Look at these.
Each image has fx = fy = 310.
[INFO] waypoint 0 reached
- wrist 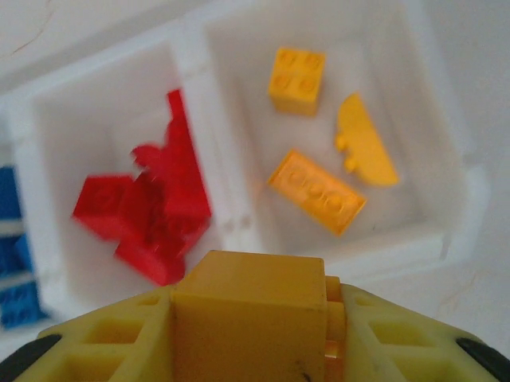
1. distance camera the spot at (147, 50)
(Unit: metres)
0.184 metres
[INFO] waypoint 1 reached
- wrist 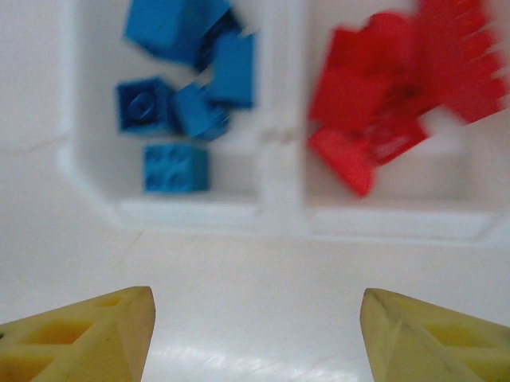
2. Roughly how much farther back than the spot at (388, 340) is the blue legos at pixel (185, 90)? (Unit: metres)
0.123 metres
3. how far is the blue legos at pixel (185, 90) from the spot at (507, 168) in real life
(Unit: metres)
0.207 metres
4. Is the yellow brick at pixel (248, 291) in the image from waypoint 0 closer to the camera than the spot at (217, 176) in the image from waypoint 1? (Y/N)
Y
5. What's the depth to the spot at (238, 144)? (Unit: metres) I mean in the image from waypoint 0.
0.168 metres
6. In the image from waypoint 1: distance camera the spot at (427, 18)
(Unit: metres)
0.159 metres
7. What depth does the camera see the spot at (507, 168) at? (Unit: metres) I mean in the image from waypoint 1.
0.192 metres
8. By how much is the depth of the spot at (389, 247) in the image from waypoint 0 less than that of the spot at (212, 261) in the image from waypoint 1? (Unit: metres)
0.055 metres
